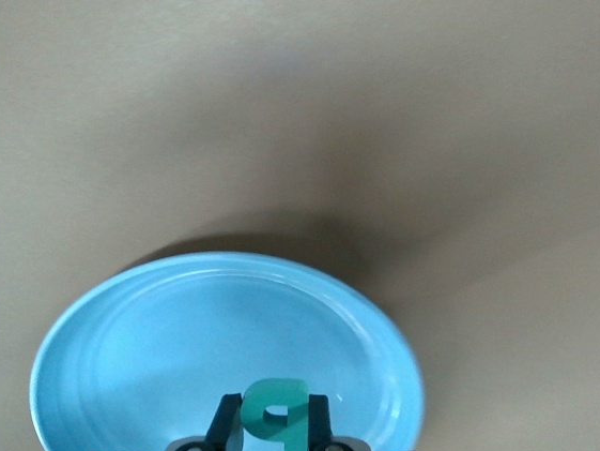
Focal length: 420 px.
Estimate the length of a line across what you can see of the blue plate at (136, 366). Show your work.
True size ≈ 17.5 cm
Edges: (33, 367), (410, 353)
Size in the image = √((410 - 33)² + (367 - 353)²) = 377 px
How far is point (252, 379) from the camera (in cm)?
22.8
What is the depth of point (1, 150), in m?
0.178
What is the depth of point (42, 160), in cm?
18.1
